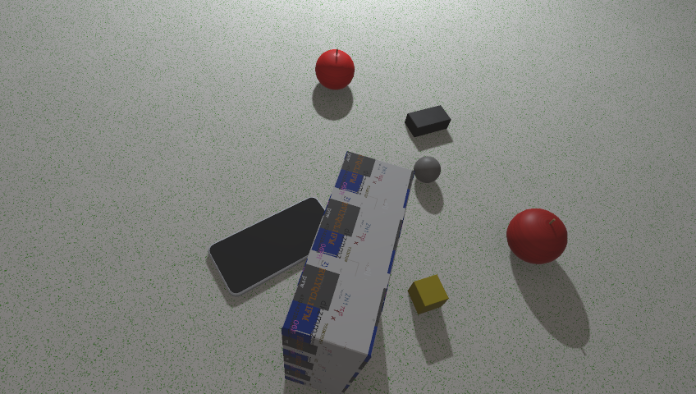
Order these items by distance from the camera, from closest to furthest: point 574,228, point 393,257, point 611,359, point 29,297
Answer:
point 393,257, point 29,297, point 611,359, point 574,228

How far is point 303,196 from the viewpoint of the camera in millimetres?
572

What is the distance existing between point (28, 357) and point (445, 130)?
0.625m

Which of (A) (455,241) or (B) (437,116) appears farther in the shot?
(B) (437,116)

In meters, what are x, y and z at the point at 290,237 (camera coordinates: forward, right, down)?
(0.526, -0.074, 0.053)

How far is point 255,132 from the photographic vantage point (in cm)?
62.6

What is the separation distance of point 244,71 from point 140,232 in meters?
0.333

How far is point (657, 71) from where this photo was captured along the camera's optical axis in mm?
843

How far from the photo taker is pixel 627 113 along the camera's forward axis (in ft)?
2.483

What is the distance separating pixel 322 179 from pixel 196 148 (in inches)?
7.59

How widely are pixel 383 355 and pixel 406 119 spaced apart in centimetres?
37.2

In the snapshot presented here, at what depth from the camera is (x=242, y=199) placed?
1.833 feet

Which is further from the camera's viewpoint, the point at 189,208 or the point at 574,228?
the point at 574,228

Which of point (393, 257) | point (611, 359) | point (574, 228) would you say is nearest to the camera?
point (393, 257)

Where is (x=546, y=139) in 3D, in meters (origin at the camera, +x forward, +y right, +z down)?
(0.693, 0.340, -0.098)

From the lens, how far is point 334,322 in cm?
27.9

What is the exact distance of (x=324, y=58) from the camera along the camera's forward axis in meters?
0.655

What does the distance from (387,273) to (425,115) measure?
0.414 m

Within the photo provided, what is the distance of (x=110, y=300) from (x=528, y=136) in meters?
0.665

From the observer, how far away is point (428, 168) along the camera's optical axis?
1.904 feet

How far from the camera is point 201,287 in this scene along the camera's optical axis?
1.591 ft

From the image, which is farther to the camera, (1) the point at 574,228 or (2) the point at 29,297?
(1) the point at 574,228

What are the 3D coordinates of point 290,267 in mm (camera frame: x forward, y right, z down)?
(508, -72, 88)
